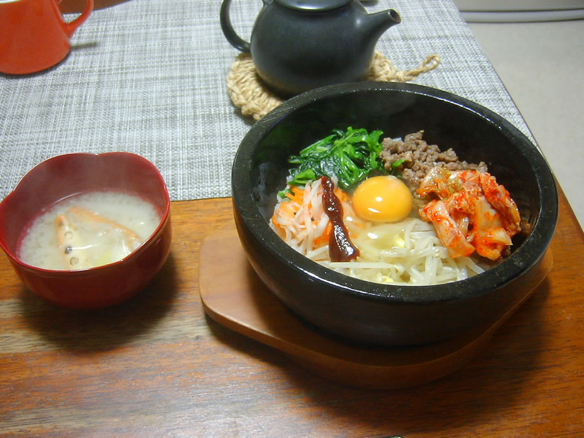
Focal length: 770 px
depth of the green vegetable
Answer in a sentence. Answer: From the viewpoint of this photo, the green vegetable is 48.9 centimeters away.
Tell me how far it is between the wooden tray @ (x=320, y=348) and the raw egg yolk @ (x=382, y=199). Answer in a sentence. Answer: The direct distance between the wooden tray @ (x=320, y=348) and the raw egg yolk @ (x=382, y=199) works out to 10.8 centimeters.
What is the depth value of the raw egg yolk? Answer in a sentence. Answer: The estimated depth of the raw egg yolk from the camera is 47.7 centimeters.
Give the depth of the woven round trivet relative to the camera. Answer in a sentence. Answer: The camera depth at the woven round trivet is 59.5 centimeters.
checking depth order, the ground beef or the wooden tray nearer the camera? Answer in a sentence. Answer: The ground beef and the wooden tray differ in depth, and the closer of them is the wooden tray.
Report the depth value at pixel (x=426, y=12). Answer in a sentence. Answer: Looking through the camera, pixel (x=426, y=12) is about 72.8 centimeters away.
